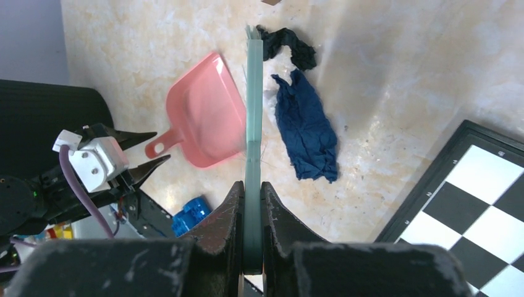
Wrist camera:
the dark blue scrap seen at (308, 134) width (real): 55mm
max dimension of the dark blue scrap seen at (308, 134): 110mm
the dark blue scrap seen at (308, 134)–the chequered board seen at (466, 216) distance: 162mm
